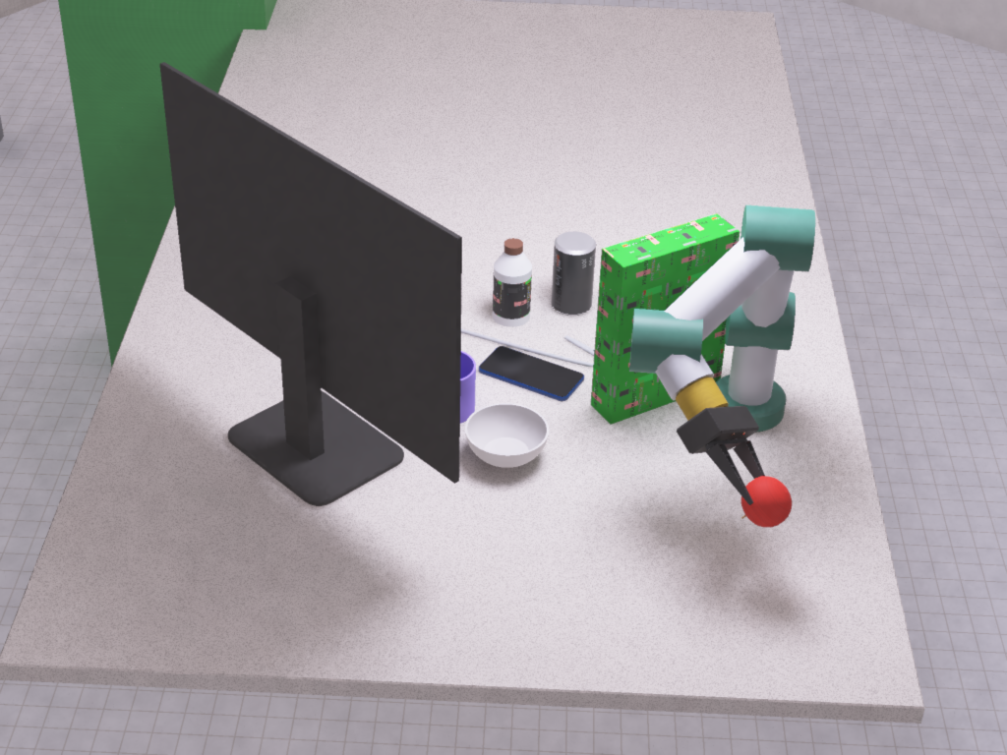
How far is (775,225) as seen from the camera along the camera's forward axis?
2.143 m

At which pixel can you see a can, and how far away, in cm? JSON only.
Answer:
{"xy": [573, 272], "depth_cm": 257.3}

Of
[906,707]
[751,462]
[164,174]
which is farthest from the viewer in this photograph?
[164,174]

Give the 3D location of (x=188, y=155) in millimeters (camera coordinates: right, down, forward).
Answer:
(-433, -305, 2264)

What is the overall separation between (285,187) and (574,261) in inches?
23.60

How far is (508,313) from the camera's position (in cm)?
258.1

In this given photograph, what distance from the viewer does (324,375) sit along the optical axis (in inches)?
87.98

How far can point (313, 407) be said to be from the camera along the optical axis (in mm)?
2259

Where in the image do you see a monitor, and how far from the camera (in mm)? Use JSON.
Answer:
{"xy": [319, 296], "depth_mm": 2160}

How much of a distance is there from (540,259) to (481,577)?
774mm

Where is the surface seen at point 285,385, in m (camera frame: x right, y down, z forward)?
(-0.300, 0.012, 2.271)

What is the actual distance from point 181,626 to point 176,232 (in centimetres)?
93.8

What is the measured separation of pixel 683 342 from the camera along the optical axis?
6.967 feet

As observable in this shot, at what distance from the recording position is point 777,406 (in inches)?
94.19

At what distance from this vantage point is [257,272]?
2256mm

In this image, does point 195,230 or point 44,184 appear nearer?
point 195,230

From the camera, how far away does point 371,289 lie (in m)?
2.059

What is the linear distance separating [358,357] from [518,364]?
0.414 metres

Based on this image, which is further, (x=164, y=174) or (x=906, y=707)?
(x=164, y=174)
